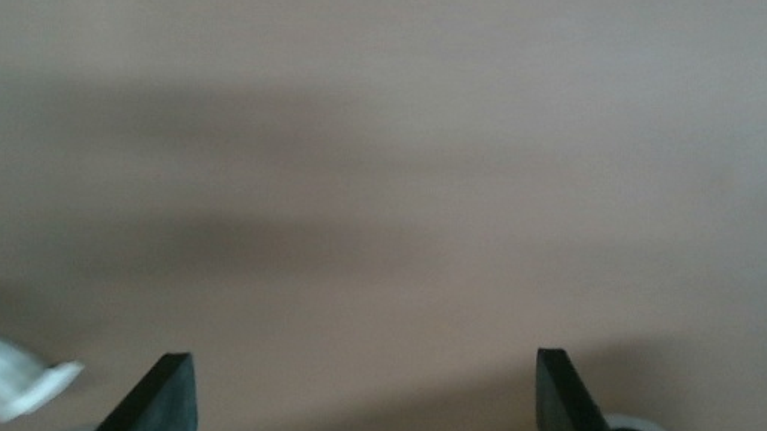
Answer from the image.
[request] Compute the displacement from the fingertips to the white curved strip seen at (x=5, y=379) in the end-effector frame. Use cm.
[reply] 22.0 left; 8.7 down; 15.7 forward
